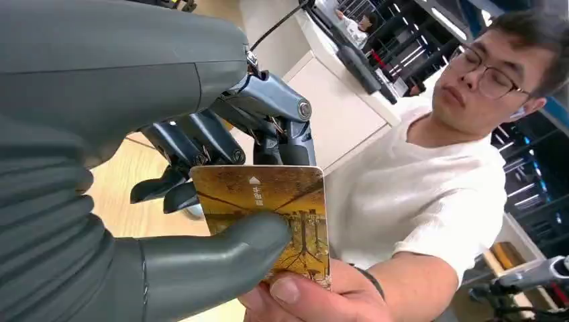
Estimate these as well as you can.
the spot at [197, 215] camera distance: 335 millimetres
the spot at [131, 231] depth value: 268 millimetres
